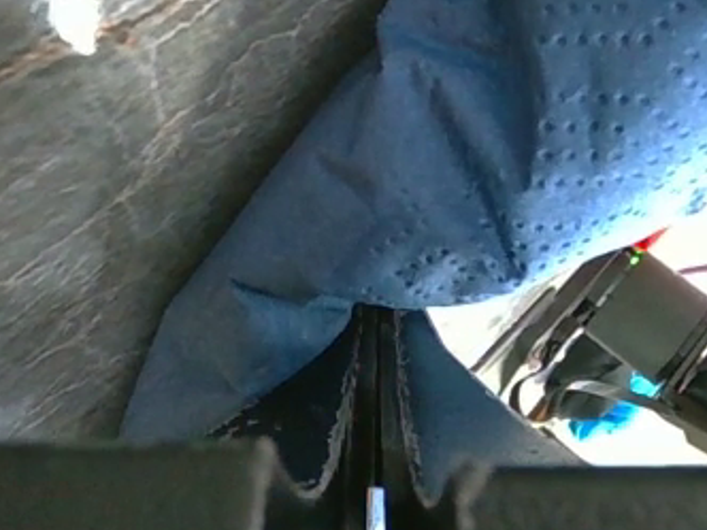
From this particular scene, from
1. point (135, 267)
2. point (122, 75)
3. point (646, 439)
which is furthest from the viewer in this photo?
point (646, 439)

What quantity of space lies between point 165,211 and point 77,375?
2.2cm

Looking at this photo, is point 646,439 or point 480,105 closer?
point 480,105

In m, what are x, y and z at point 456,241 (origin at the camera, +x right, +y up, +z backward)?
(0.011, 0.003, -0.090)

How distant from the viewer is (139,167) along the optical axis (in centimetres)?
7.6

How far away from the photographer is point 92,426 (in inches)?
4.11

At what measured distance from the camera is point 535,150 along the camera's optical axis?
0.08 m

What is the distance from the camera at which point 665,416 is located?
0.47m

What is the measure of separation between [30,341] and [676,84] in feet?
0.22

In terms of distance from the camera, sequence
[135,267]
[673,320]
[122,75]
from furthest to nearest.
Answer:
[673,320] → [135,267] → [122,75]

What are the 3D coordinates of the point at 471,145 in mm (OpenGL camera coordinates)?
(12, 12, -84)

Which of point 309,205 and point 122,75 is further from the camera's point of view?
point 309,205

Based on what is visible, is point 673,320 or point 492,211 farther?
point 673,320

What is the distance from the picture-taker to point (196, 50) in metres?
0.07

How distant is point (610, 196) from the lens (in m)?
0.09

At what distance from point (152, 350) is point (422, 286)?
33mm

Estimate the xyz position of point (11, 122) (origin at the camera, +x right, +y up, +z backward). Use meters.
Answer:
(-0.024, 0.010, -0.060)

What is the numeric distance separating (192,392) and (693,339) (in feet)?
1.38

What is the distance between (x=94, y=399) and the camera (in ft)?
0.33

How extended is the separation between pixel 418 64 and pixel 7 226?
0.134 feet

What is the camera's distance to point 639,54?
77mm

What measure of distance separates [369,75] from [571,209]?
2.6cm

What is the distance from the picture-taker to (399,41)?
0.275 feet
